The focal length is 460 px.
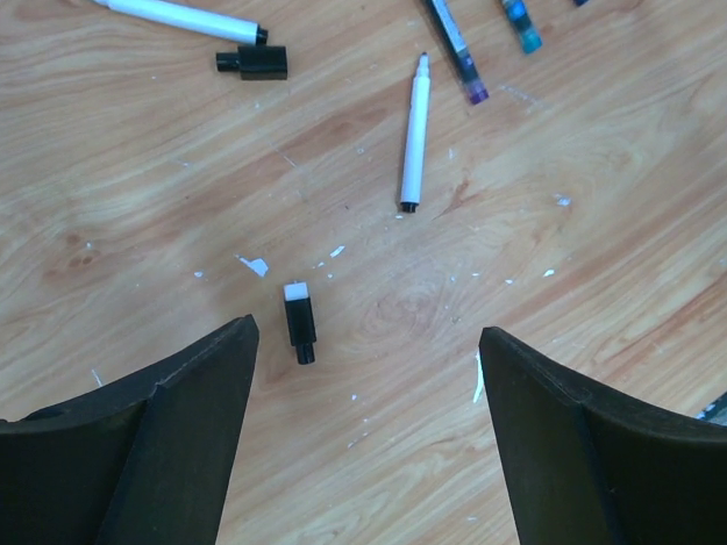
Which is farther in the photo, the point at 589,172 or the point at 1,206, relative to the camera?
the point at 589,172

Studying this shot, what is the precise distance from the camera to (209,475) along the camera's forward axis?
11.0 cm

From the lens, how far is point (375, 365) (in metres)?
0.245

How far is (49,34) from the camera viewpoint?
0.208m

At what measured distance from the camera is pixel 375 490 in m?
0.247

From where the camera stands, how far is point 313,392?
23.8 centimetres

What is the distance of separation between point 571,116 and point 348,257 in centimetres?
15.6

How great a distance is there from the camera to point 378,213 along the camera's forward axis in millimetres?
242

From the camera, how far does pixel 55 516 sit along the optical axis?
2.38 inches

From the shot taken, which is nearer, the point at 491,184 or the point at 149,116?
the point at 149,116

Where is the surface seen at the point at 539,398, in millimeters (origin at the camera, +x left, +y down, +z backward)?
(-37, 27, -95)

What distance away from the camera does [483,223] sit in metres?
0.255

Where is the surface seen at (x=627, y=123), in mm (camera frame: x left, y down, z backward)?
(-160, -90, -271)

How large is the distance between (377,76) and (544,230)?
128mm

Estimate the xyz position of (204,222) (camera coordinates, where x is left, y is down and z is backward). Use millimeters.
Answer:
(78, -25, -224)

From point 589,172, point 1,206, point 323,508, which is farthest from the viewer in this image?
point 589,172

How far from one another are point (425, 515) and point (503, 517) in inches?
1.93

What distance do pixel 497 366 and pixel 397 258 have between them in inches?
4.90

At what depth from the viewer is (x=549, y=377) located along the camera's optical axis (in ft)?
0.314

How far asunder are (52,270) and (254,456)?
13.2cm

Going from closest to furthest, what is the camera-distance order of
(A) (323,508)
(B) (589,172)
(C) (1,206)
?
(C) (1,206), (A) (323,508), (B) (589,172)

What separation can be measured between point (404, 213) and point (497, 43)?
0.110m

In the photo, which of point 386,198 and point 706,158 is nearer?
point 386,198
